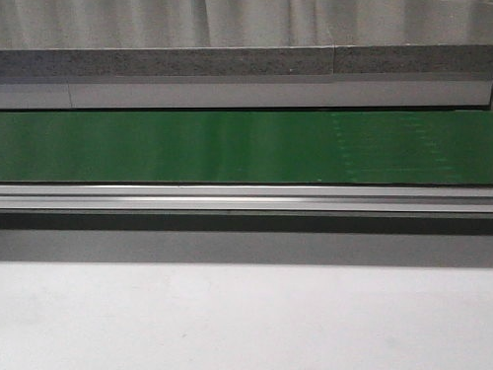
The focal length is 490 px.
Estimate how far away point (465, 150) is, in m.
0.400
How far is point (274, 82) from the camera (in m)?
0.684
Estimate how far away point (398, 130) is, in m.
0.439
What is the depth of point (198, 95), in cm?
69.4
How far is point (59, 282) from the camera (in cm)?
36.3
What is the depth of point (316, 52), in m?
0.641
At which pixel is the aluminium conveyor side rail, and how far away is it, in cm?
(191, 198), 36.7 cm
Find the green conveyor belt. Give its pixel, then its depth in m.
(447, 147), 0.404 m
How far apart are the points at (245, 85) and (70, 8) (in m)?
0.867
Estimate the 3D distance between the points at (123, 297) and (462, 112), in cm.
34.8
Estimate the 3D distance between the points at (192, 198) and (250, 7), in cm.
97.1
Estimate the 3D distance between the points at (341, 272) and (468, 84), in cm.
42.7
